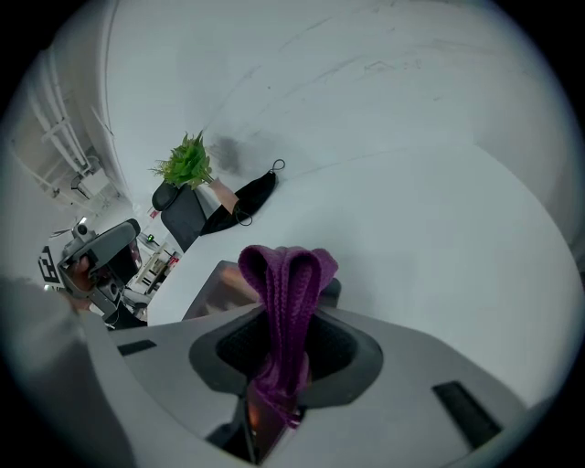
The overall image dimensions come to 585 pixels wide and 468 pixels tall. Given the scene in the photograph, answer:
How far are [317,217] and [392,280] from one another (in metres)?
0.142

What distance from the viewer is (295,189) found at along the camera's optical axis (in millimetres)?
338

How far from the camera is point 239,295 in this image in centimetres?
17.2

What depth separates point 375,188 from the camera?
19.2 centimetres

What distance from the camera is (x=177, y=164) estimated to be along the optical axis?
296mm

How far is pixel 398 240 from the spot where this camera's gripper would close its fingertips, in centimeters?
12.8

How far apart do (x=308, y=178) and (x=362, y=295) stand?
315 mm

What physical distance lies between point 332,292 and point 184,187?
3.011 feet

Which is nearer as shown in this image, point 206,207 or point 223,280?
point 223,280

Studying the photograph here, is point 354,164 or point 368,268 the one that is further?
point 354,164

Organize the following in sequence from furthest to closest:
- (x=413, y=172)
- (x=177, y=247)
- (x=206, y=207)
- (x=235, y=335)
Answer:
(x=177, y=247) > (x=206, y=207) > (x=413, y=172) > (x=235, y=335)

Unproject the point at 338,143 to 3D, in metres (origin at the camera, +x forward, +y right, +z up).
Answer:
(0.288, 0.115, 0.223)

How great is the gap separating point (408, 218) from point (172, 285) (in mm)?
581

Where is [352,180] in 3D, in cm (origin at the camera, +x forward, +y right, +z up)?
(24.0, 11.6, 10.4)

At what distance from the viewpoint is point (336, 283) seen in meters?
0.122

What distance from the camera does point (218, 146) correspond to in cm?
42.6

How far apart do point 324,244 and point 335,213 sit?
0.196 ft

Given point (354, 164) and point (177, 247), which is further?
point (177, 247)

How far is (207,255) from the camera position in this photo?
13.57 inches

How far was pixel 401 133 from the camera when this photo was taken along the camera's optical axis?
0.682 ft

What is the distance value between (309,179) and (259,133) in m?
0.205

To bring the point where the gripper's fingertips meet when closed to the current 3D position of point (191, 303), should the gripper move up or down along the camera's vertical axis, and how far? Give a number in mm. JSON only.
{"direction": "down", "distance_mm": 84}

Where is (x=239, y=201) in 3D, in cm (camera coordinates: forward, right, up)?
(33.7, -13.4, 8.6)

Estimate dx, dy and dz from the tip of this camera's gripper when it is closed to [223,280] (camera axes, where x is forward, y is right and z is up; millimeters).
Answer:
(110, -109, -24)

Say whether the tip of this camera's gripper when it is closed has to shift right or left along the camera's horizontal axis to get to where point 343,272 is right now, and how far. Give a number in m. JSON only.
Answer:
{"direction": "right", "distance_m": 0.060}

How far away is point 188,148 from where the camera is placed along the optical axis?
0.272m

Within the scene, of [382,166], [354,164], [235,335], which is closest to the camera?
[235,335]
